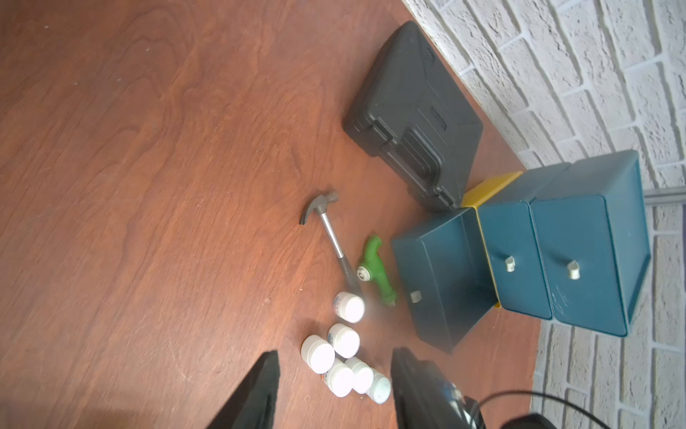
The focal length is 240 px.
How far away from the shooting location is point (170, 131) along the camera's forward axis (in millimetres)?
255

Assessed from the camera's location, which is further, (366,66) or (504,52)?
(504,52)

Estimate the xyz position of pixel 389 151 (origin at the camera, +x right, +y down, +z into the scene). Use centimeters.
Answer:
(7.7, -9.7, 36.2)

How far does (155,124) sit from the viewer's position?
24.9 centimetres

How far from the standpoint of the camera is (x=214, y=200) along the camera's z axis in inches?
10.79

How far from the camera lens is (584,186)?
305mm

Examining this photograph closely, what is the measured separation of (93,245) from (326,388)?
0.314m

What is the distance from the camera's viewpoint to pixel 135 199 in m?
0.238

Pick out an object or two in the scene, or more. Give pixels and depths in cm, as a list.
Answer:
- black case [416, 122]: 35.3 cm
- hammer [330, 237]: 34.2 cm
- cans [339, 380]: 31.0 cm
- green toy drill [374, 272]: 36.5 cm

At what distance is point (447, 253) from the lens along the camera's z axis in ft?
1.549

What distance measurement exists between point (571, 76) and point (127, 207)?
29.86 inches

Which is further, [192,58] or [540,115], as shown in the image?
[540,115]

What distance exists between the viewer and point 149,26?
0.249 metres

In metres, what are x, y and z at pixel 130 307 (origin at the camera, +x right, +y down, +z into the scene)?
(-0.202, 0.079, 0.233)

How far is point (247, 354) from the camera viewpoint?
0.286 meters

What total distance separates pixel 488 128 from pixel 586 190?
13.38 inches

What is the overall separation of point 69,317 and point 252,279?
6.18 inches

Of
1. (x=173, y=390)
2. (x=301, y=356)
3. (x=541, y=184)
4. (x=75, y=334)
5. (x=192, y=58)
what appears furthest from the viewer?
(x=541, y=184)
